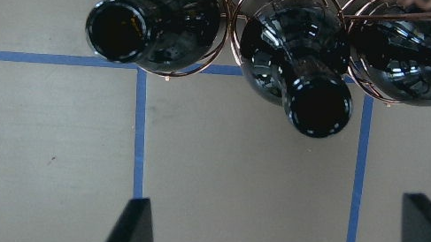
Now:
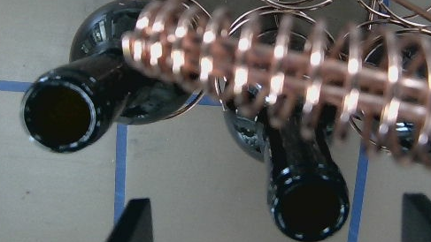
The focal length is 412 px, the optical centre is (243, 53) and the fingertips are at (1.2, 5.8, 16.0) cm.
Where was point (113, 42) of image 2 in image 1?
out of view
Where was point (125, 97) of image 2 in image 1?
[157, 36]
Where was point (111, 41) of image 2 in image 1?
out of view
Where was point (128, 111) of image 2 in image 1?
[156, 55]
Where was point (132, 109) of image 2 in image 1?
[159, 52]
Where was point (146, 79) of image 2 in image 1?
[175, 24]
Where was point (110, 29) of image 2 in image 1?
out of view
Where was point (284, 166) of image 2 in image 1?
[295, 79]
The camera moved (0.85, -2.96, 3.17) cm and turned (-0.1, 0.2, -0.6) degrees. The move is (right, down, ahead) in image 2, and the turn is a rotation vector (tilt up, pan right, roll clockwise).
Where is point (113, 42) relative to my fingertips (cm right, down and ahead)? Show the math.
In image 1: out of view, so can't triangulate
Estimated depth: about 20.4 cm
Right of the camera = (x - centre x) * depth / focal length = (113 - 243) * 20.4 / 412 = -6.4 cm
Down from the camera = (y - centre y) * depth / focal length = (42 - 53) * 20.4 / 412 = -0.5 cm
Offset = (right, down, depth) - fingertips = (-6.4, -0.5, 20.4) - (1.2, 5.8, 16.0) = (-7.6, -6.3, 4.4) cm
Between the fingers? no
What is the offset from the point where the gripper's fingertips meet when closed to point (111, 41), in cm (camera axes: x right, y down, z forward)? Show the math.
In image 1: out of view, so can't triangulate
Estimated depth: about 20.8 cm
Right of the camera = (x - centre x) * depth / focal length = (111 - 243) * 20.8 / 412 = -6.7 cm
Down from the camera = (y - centre y) * depth / focal length = (41 - 53) * 20.8 / 412 = -0.6 cm
Offset = (right, down, depth) - fingertips = (-6.7, -0.6, 20.8) - (1.2, 5.8, 16.0) = (-7.9, -6.4, 4.8) cm
Between the fingers? no
